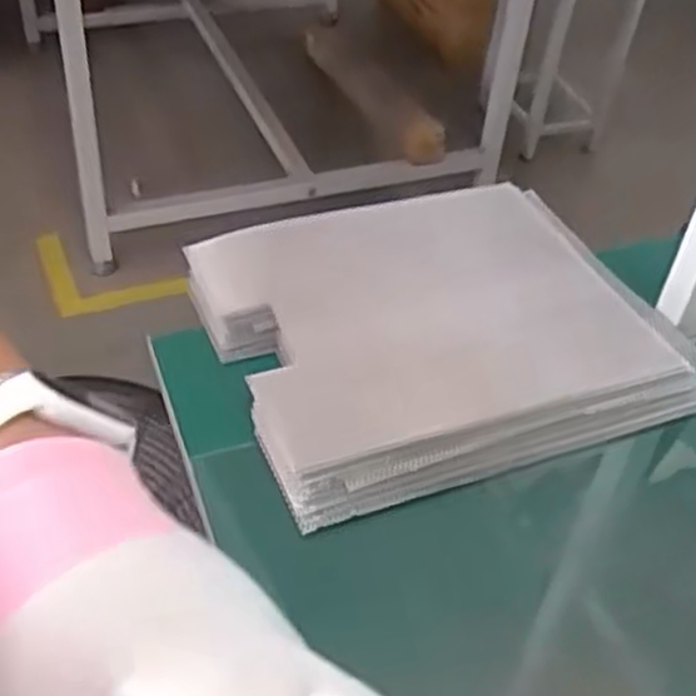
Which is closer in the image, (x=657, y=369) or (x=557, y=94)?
(x=657, y=369)

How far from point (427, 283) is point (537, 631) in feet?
1.678

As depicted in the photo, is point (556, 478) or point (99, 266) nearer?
point (556, 478)

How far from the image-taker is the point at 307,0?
2565 millimetres

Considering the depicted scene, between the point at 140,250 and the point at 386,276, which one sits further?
the point at 140,250

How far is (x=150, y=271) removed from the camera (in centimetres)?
192.4

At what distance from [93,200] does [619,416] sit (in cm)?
136.7

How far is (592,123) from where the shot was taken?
7.301 ft

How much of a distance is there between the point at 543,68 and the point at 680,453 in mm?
1260

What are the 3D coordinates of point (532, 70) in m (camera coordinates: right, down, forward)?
(0.428, -0.643, 2.096)

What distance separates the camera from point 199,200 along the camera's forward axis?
1.924 meters

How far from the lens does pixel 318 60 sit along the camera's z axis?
8.584 feet

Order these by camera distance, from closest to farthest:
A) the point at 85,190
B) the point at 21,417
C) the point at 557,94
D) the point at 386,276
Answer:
1. the point at 21,417
2. the point at 386,276
3. the point at 85,190
4. the point at 557,94

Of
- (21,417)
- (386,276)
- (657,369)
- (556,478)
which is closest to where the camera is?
(21,417)

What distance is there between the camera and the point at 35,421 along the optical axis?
28.9 centimetres

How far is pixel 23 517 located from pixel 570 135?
216.3cm

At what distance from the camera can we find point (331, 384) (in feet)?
2.292

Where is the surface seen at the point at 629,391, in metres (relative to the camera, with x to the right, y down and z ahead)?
(0.215, 0.033, 0.693)

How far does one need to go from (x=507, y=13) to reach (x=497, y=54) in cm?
12.8

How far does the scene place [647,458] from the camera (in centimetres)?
113.1

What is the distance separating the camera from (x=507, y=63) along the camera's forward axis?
202.4 centimetres

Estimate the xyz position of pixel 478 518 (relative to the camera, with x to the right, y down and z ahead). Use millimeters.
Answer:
(162, 212, 1128)

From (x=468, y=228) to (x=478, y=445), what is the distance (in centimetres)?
23.4
